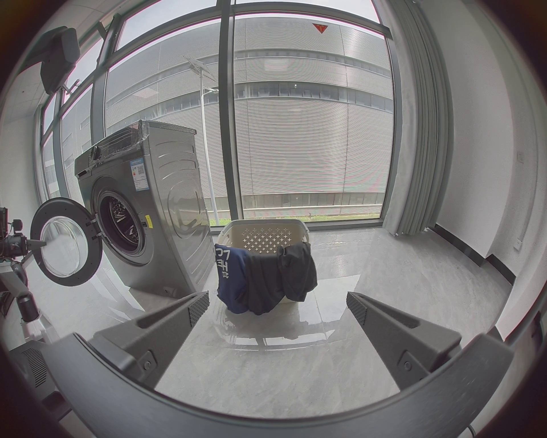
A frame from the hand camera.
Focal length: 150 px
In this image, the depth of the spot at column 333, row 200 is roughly 1324 millimeters.
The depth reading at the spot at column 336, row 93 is 921 millimeters.
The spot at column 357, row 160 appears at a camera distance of 1169 millimeters.
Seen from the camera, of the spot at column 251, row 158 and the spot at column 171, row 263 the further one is the spot at column 251, row 158.
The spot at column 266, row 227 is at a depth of 767 millimeters.
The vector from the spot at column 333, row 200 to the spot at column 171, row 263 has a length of 1309 millimeters.
